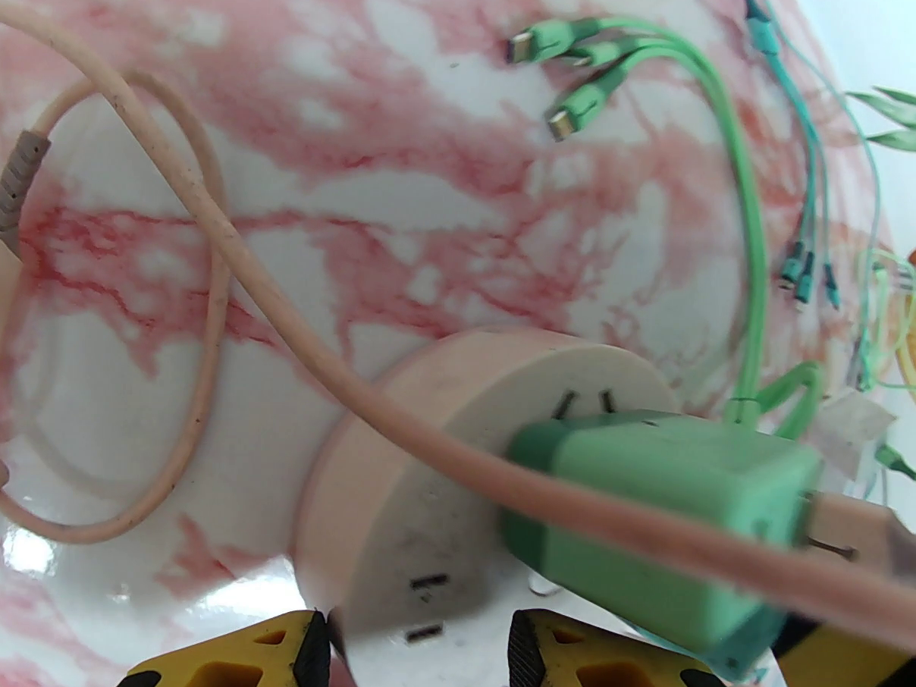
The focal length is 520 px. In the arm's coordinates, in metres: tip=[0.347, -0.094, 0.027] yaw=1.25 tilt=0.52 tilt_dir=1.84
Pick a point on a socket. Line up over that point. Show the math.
Socket: at (402, 521)
Spot straight below the gripper: (390, 616)
Offset right in the image ≈ 0.000 m
Offset up in the image ≈ 0.024 m
Image right, in the arm's axes = (cos(yaw), sin(yaw)) = (cos(1.25), sin(1.25)) = (0.315, 0.949)
Image up, in the arm's axes = (-sin(yaw), cos(yaw)) = (-0.949, 0.315)
Move = offset right * image right + offset up * image up = 0.000 * (0.315, 0.949) + 0.024 * (-0.949, 0.315) = (-0.023, 0.008) m
Goal = tip + move = (0.347, -0.094) + (-0.023, 0.008) = (0.324, -0.086) m
Distance to move = sqrt((-0.023)^2 + 0.008^2) = 0.024 m
Lined up before the move (within 0.02 m)? 0.024 >= 0.02, so no
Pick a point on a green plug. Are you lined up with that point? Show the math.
Green plug: at (658, 505)
Spot straight below the gripper: (390, 616)
Offset right in the image ≈ 0.021 m
Offset up in the image ≈ 0.034 m
Image right, in the arm's axes = (cos(yaw), sin(yaw)) = (cos(1.25), sin(1.25)) = (0.315, 0.949)
Image up, in the arm's axes = (-sin(yaw), cos(yaw)) = (-0.949, 0.315)
Move = offset right * image right + offset up * image up = 0.021 * (0.315, 0.949) + 0.034 * (-0.949, 0.315) = (-0.026, 0.031) m
Goal = tip + move = (0.347, -0.094) + (-0.026, 0.031) = (0.321, -0.063) m
Distance to move = sqrt((-0.026)^2 + 0.031^2) = 0.040 m
Lined up (within 0.02 m)? 0.040 >= 0.02, so no
